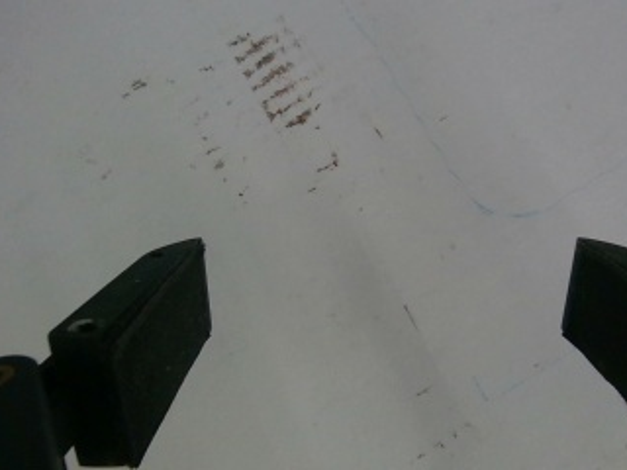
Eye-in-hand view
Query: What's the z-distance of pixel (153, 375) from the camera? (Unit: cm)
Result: about 7.4cm
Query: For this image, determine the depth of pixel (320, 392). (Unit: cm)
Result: about 22.8cm
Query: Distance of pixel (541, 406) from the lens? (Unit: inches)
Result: about 8.4in
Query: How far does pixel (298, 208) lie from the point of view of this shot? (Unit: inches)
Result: about 9.7in
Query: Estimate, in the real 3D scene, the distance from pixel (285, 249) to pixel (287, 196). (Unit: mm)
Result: about 31mm
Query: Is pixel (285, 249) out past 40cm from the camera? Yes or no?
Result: no
